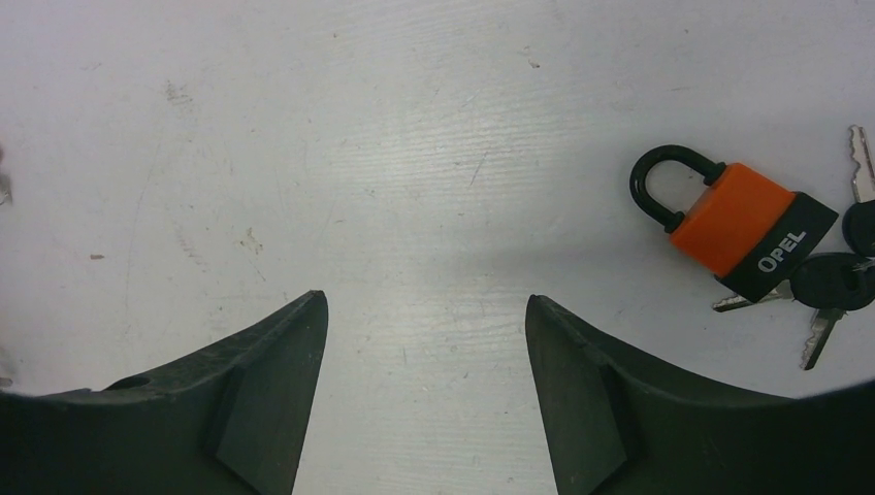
Aligning the TCP with the padlock requires a shift to the right.
The distance from the camera to the padlock is 17.8 cm.
The approach depth from the fingertips to the key at pixel (828, 317) is about 1.9 cm.
In this image, the key at pixel (828, 317) sits on the gripper's right.
